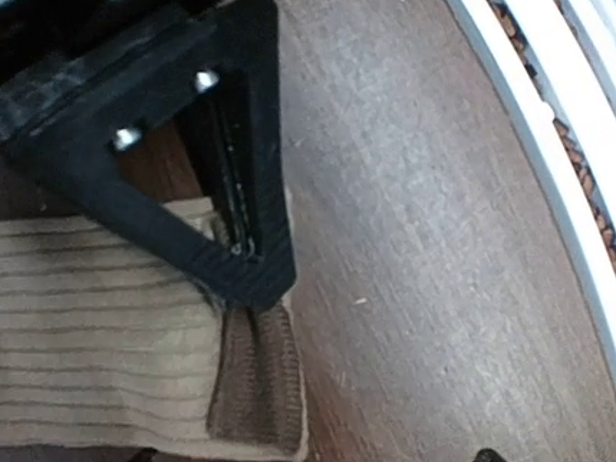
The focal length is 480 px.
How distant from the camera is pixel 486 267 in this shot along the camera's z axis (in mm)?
152

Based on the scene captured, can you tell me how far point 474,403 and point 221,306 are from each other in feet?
0.291

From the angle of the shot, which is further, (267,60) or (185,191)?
(185,191)

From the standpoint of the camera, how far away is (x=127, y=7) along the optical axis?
64mm

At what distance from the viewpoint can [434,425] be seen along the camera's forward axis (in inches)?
5.79

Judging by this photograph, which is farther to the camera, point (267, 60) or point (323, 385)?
point (323, 385)

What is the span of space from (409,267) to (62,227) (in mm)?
112

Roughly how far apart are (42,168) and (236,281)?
0.194 ft

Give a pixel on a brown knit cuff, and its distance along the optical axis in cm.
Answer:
(257,388), 14.2 cm

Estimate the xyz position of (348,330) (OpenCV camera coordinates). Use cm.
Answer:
(1.2, 3.1, 14.8)

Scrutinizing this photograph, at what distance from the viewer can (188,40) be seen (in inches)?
3.51

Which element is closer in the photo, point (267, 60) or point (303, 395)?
point (267, 60)

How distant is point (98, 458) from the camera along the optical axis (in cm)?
14.0

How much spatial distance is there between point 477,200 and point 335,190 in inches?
1.87

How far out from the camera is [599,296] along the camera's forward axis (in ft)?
0.503

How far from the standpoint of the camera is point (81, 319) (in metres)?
0.139

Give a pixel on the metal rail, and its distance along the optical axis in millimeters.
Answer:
(586, 157), 156 millimeters

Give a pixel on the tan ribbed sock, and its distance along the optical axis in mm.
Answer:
(42,329), 139 mm

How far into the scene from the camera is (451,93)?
0.509 feet

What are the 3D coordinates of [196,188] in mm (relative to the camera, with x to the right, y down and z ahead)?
(-35, -13, 148)
